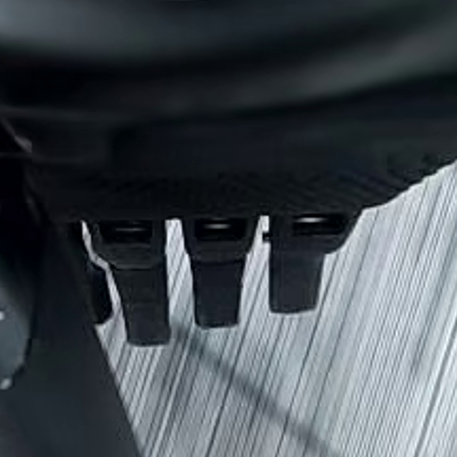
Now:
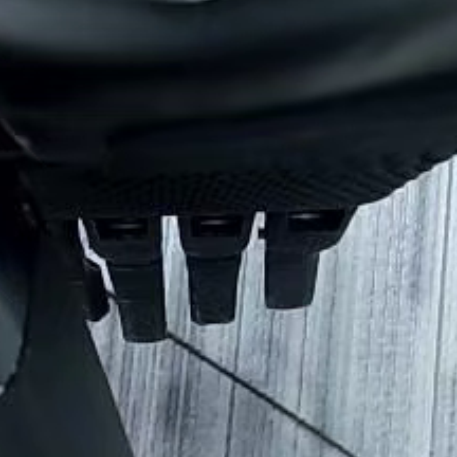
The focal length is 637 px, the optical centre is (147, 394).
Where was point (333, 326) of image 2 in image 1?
[328, 382]
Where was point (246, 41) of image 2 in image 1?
on the gripper
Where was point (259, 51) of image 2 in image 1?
on the gripper
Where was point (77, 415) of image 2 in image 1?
on the gripper
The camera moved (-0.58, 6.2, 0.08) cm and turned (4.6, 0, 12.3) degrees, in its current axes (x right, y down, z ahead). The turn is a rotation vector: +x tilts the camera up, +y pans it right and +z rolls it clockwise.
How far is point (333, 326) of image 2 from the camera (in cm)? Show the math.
Match in image 1: (328, 382)
Lens distortion: small
Corrected for the turn = (328, 382) rotated by (-4.6, 0, -12.3) degrees = (327, 394)
Disparity in y = 394 - 326 = 68 px
Pixels from centre = 394 - 394 = 0 px
Depth = (focal length * move down - pixels from centre * move ahead) / disparity = (637 * 6.2 - 0 * 0.08) / 68 = (3949.4 - 0) / 68 = 3949.4 / 68 = 58.1 cm
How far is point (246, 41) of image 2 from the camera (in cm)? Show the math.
Match in image 1: it moves with the camera, so can't triangulate
Estimated depth: about 4.5 cm
